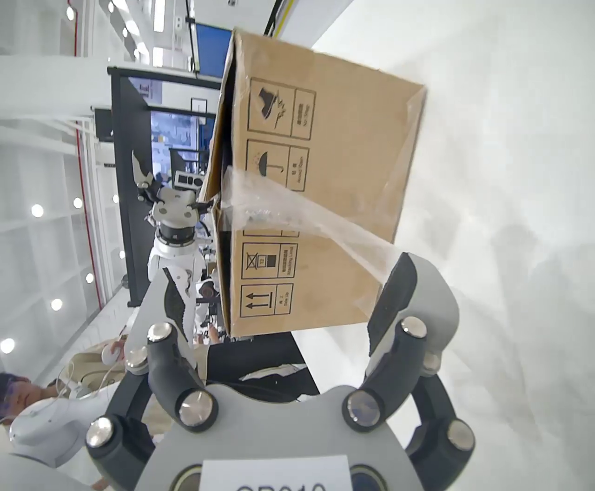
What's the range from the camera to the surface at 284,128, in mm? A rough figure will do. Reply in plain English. I'd say 159 mm.
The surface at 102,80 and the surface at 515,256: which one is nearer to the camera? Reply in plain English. The surface at 515,256.
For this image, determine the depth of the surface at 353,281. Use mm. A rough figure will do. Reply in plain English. About 225 mm from the camera.
